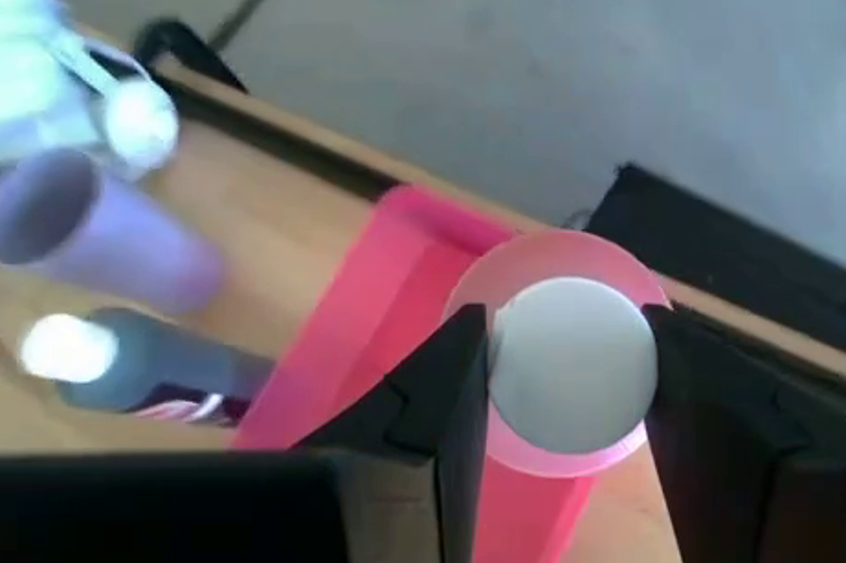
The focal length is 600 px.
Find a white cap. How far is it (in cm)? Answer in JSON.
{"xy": [68, 345], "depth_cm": 26.0}
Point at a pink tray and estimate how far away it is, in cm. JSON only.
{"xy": [424, 241], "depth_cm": 41.6}
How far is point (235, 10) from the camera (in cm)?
175.0
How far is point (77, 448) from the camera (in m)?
0.41
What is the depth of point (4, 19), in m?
0.38
